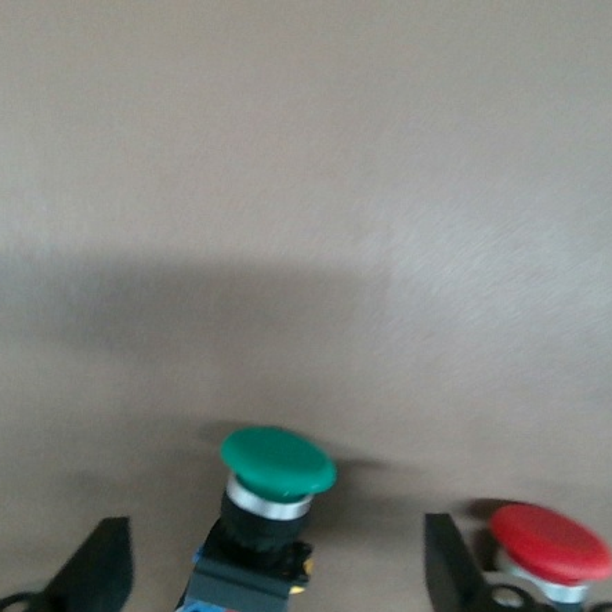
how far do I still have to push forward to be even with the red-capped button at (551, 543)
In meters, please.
The approach depth from the fingertips to the red-capped button at (551, 543) is about 0.007 m.
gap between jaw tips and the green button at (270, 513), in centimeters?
Straight-line range from the fingertips to the green button at (270, 513): 0.8 cm.
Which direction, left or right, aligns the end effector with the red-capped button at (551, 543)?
The red-capped button at (551, 543) lies to the gripper's right.
